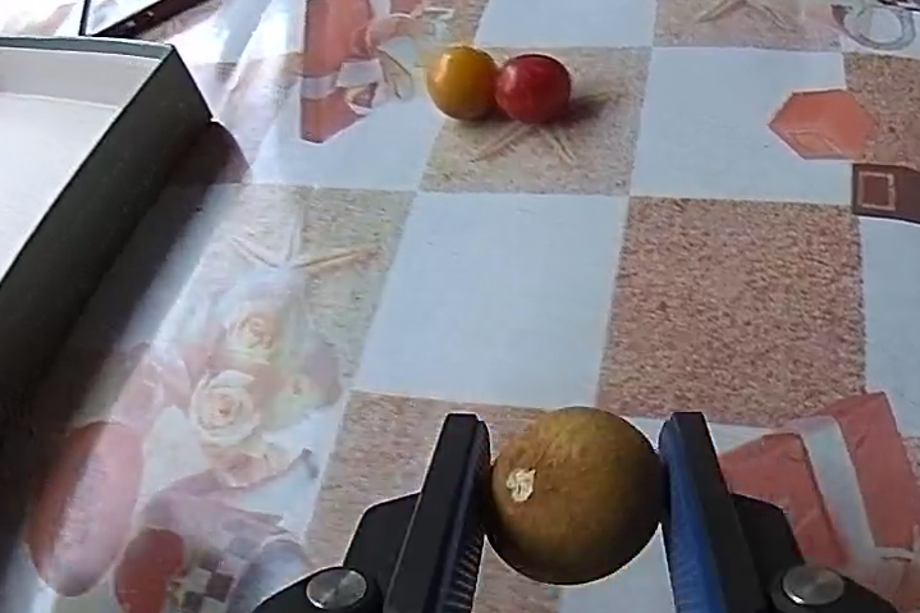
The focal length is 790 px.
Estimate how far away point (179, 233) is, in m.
0.24
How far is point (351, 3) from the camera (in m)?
0.30
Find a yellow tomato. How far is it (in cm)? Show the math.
Pixel: (462, 82)
Opposite edges: (458, 120), (463, 43)
Apparent size = √((463 - 458)² + (120 - 43)²) = 77 px
Actual size ≈ 2.4 cm
Distance = focal length · actual size / apparent size = 790 · 2.4 / 77 = 24.6 cm
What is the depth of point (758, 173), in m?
0.22
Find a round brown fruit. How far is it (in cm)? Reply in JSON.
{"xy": [573, 495], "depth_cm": 10.3}
